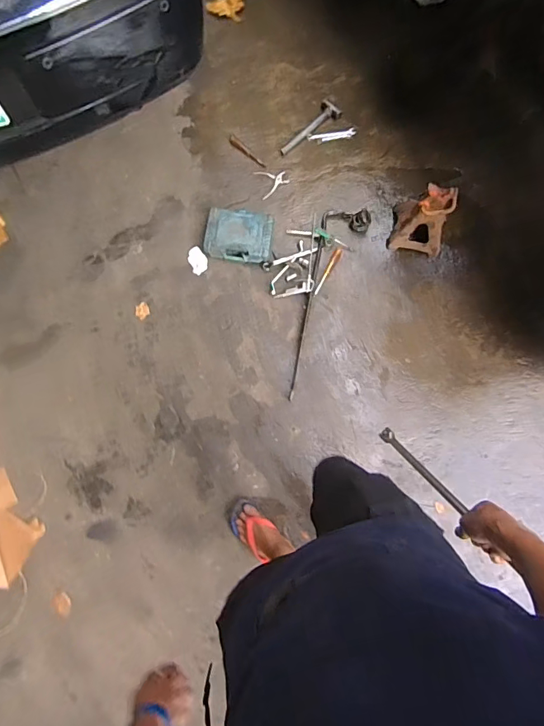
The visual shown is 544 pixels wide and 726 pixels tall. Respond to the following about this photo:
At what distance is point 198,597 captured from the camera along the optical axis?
1279 millimetres

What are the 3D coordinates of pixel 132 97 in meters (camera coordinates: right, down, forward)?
(-0.488, -0.929, 1.483)

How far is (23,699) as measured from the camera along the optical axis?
3.986 feet

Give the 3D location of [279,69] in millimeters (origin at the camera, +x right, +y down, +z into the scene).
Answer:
(31, -1143, 1636)

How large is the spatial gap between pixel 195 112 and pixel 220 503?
145.6 centimetres

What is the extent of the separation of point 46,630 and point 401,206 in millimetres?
1725

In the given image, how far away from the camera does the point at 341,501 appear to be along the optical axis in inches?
29.34

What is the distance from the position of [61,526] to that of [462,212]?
5.603 feet

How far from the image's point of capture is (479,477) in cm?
134.6

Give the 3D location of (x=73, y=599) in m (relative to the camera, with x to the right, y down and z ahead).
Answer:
(-0.571, 0.681, 1.268)

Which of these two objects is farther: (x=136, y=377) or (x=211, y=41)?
(x=211, y=41)

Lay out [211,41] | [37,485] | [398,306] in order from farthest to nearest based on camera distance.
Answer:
[211,41]
[398,306]
[37,485]

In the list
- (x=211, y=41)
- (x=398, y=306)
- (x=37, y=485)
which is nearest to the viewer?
(x=37, y=485)

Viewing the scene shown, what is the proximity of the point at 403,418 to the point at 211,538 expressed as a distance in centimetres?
71.5

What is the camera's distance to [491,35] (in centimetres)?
140.4

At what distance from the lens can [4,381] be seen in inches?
55.45

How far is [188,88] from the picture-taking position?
168.4cm

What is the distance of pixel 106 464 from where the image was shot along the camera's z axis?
1.37 meters

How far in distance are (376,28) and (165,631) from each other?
2.10 meters

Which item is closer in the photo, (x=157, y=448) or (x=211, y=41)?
(x=157, y=448)

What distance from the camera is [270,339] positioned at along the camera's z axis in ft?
4.81

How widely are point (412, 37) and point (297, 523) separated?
67.68 inches
